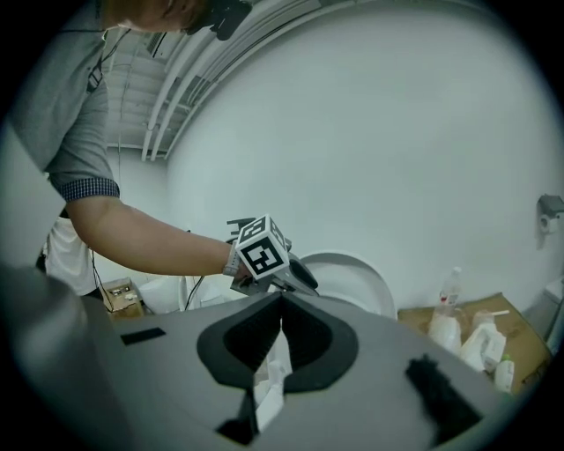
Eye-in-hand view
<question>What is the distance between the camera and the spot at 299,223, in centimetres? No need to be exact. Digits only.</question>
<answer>63</answer>
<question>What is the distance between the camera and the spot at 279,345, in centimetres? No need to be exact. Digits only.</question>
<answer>36</answer>
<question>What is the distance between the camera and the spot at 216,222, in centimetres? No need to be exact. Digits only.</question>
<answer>103</answer>
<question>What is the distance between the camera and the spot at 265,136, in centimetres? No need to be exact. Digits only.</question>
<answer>68</answer>
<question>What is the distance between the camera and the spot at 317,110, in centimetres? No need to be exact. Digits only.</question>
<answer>50</answer>
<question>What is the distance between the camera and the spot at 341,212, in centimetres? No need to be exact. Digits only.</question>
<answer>52</answer>
